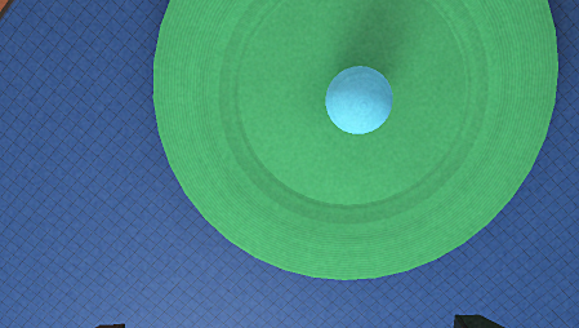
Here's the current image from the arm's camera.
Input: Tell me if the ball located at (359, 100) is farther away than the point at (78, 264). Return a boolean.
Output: False
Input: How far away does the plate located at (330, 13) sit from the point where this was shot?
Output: ~34.0 cm
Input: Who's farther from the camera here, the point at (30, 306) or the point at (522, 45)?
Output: The point at (30, 306)
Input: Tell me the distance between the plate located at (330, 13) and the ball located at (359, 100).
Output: ~6.7 cm
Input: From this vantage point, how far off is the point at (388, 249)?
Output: ~37.6 cm
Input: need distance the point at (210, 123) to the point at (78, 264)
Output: ~15.7 cm
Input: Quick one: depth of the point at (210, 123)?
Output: ~35.2 cm
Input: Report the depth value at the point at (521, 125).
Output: ~35.2 cm
